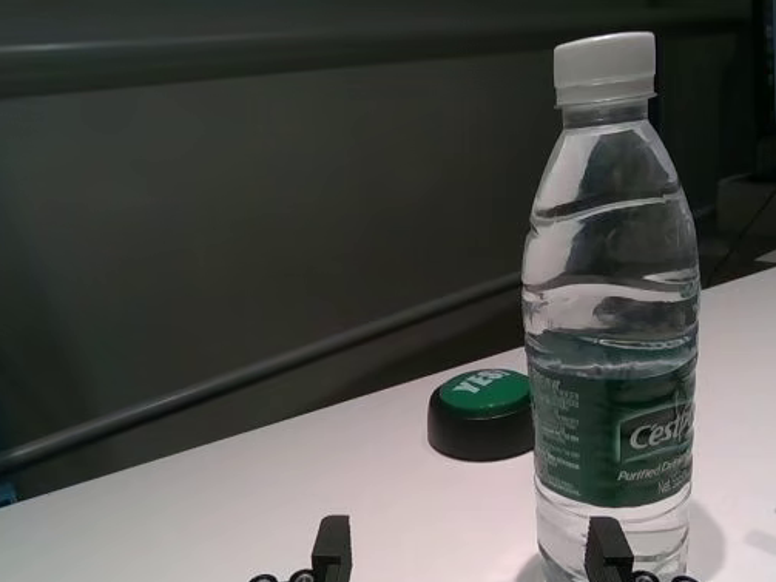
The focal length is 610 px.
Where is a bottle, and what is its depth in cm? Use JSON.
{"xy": [613, 309], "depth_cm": 20.2}
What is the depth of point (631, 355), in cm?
20.7
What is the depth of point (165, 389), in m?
0.88
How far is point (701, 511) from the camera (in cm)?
32.5
